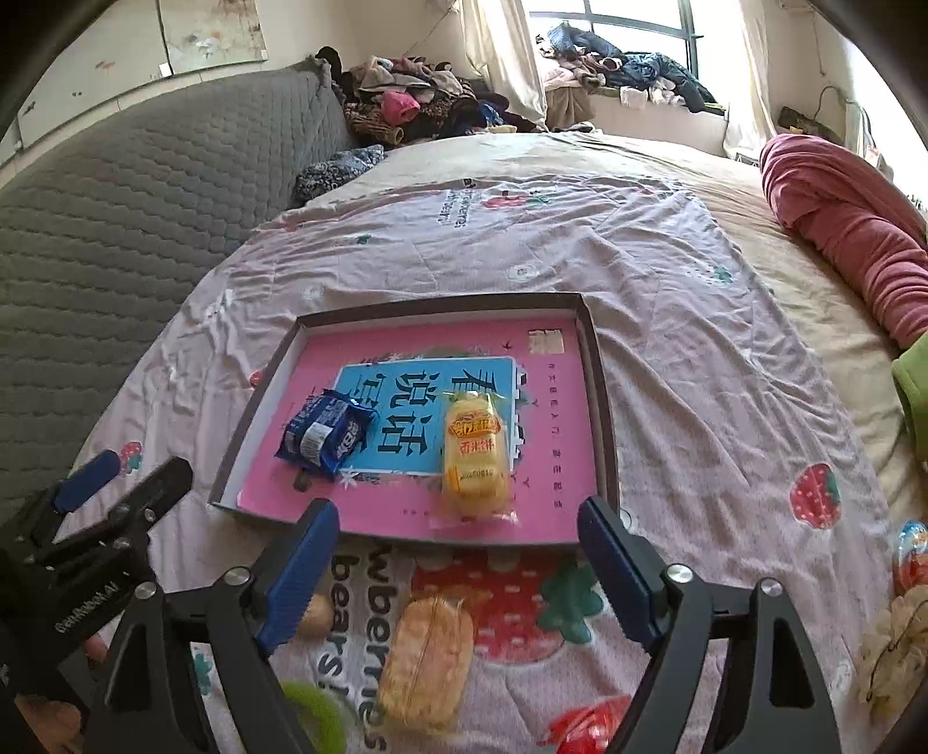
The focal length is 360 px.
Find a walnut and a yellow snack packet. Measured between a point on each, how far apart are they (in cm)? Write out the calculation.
Walnut: pixel (316, 615), depth: about 18.5 cm
Yellow snack packet: pixel (472, 458), depth: about 22.1 cm
Gap in the image plane: about 14.1 cm
Depth gap = 22.1 - 18.5 = 3.6 cm
Distance = sqrt(gap in the image plane^2 + depth gap^2) = sqrt(14.1^2 + 3.6^2) = 14.6 cm
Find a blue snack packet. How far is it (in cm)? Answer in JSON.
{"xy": [325, 435], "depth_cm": 25.5}
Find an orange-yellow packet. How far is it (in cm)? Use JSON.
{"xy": [426, 661], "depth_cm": 15.0}
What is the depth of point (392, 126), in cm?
116.9
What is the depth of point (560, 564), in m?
0.198
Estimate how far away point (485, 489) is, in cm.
20.8
